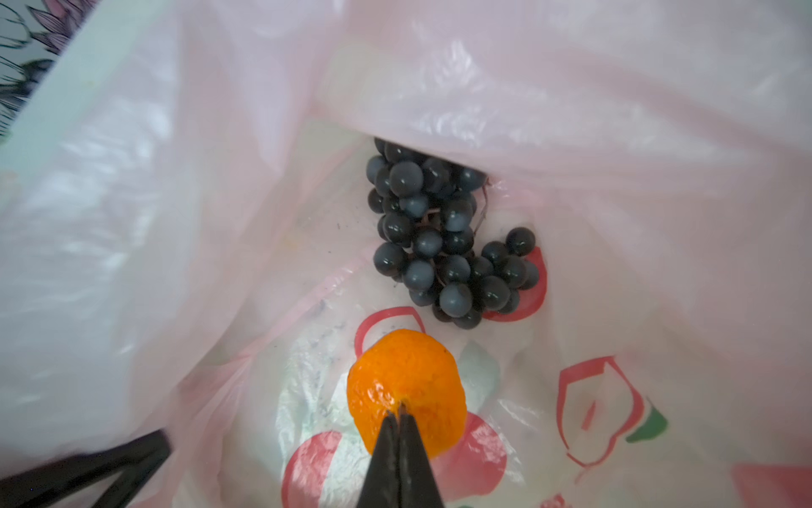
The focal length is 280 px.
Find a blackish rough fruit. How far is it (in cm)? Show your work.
Location: (390, 256)
Opposite edges: (375, 252), (403, 267)
Apparent size = √((403 - 375)² + (267 - 252)²) = 32 px
Physical size ≈ 1.7 cm
Distance from the camera = focal length · physical size / apparent size = 280 · 1.7 / 32 = 14.9 cm
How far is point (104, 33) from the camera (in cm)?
27.7
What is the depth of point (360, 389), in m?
0.103
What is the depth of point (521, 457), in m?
0.171
